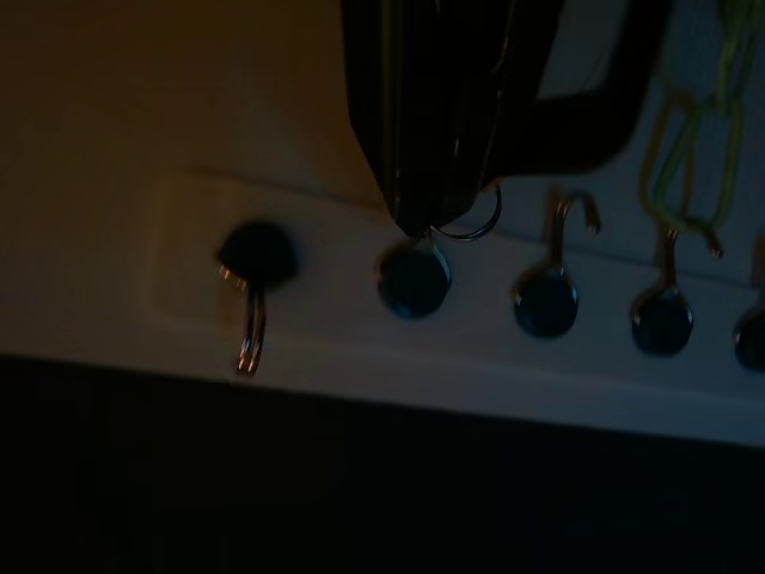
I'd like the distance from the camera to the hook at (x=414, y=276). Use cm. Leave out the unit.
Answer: 14.6
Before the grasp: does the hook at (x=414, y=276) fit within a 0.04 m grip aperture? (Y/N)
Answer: Y
